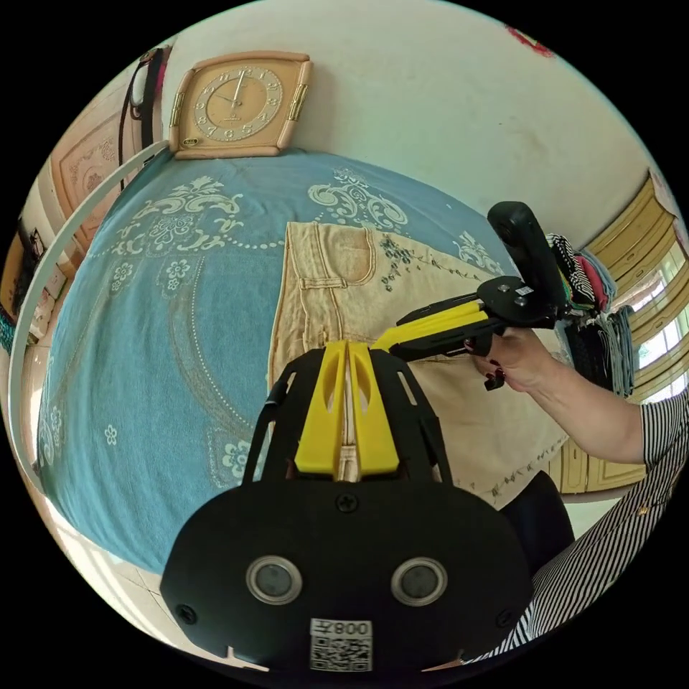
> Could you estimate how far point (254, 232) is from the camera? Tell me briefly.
I'd estimate 33.7cm.
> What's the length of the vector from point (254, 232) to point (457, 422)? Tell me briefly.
~51.0cm
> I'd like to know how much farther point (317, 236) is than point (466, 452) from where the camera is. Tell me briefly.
Roughly 7.0cm.
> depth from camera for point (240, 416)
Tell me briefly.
Approximately 22.5cm.
